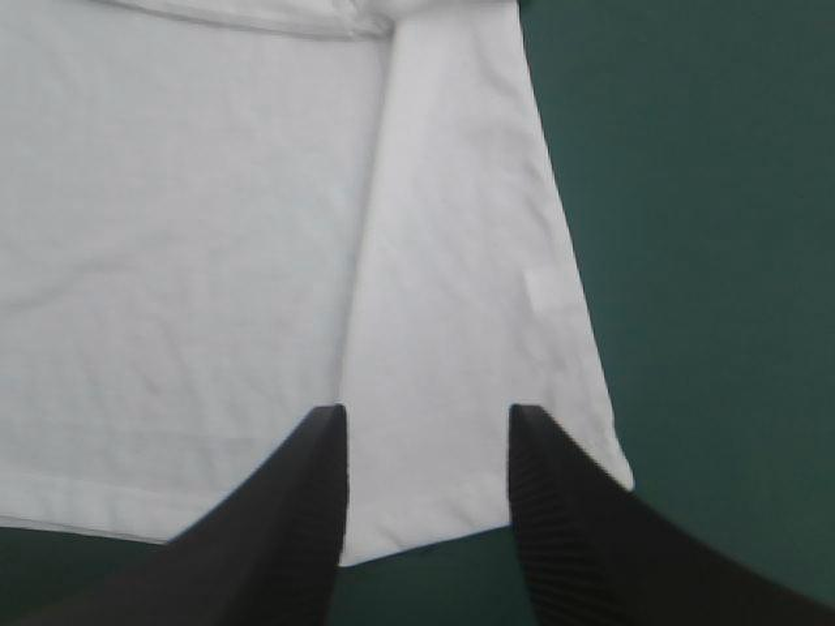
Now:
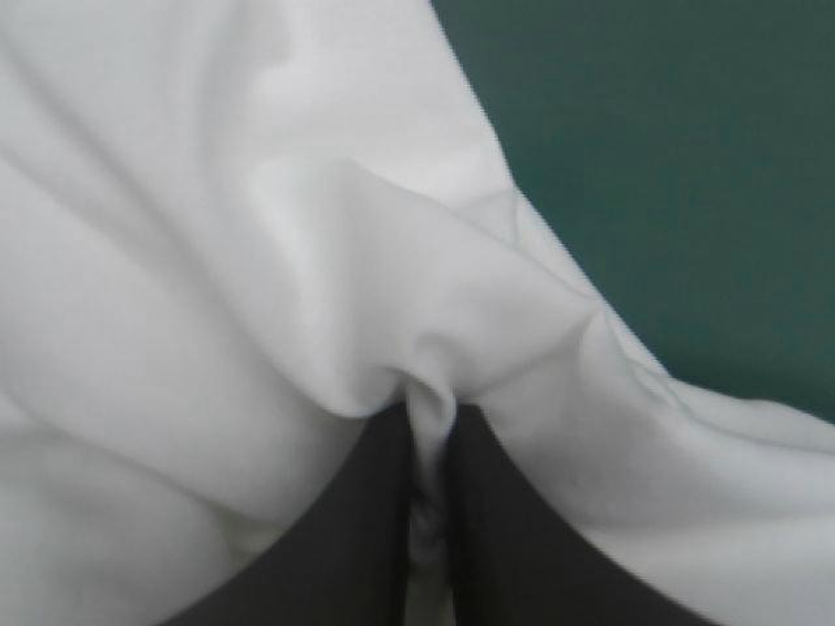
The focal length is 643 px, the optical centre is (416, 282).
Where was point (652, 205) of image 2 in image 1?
[647, 302]
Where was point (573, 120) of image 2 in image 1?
[610, 263]
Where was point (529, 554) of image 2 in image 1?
on the gripper
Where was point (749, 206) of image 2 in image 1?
[691, 305]
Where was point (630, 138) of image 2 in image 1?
[636, 272]
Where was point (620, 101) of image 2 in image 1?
[631, 256]
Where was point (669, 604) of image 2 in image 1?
on the gripper
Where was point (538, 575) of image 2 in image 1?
on the gripper
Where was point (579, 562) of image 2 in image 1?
on the gripper
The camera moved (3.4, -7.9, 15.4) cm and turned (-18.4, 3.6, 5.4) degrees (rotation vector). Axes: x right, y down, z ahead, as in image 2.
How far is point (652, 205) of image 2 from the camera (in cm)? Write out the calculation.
Match in image 1: (647, 302)
Lens distortion: small
With the camera's turn undone = (647, 302) rotated by (18.4, -3.6, -5.4) degrees = (603, 71)
Parallax in y = 71 - 205 = -134 px
Pixels from centre = 71 - 282 = -211 px
Depth = (focal length · move down - pixels from centre · move ahead) / parallax = (643 · (-7.9) - (-211) · 15.4) / (-134) = (-5079.7 - (-3249.4)) / (-134) = -1830.3 / (-134) = 13.7 cm
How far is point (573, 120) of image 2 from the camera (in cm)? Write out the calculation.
Match in image 1: (610, 263)
Lens distortion: small
With the camera's turn undone = (610, 263) rotated by (18.4, -3.6, -5.4) degrees = (565, 31)
Parallax in y = 31 - 120 = -89 px
Pixels from centre = 31 - 282 = -251 px
Depth = (focal length · move down - pixels from centre · move ahead) / parallax = (643 · (-7.9) - (-251) · 15.4) / (-89) = (-5079.7 - (-3865.4)) / (-89) = -1214.3 / (-89) = 13.6 cm
